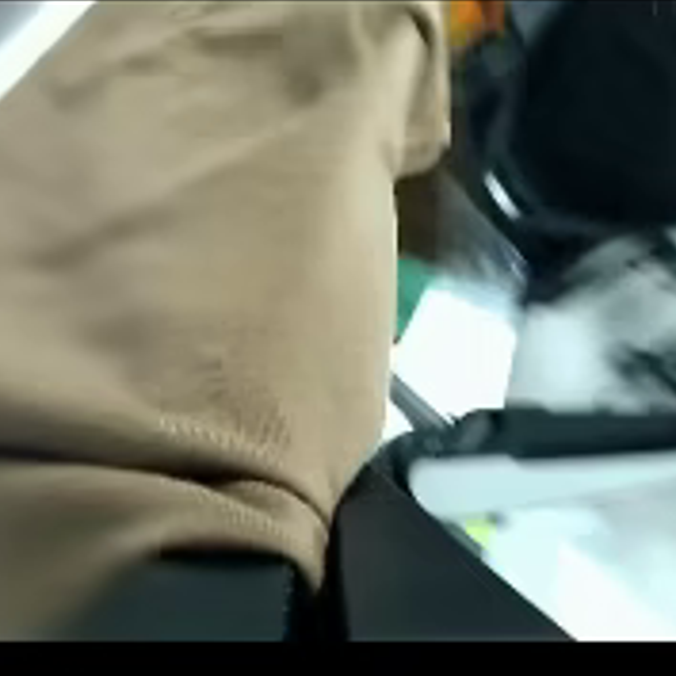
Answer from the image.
Kindly provide the distance between the point at x=418, y=265 and the point at x=651, y=32.
A. 25 in
B. 51 in

A

The point at x=479, y=246 is less than 18 in from camera, true?
A. Yes
B. No

B

Please tell me the depth of the point at x=410, y=223 as seen from the camera.
A. 22 in
B. 43 in

B

What's the depth of the point at x=651, y=32 in this frame?
A. 16 in
B. 102 in
C. 30 in
D. 55 in

D

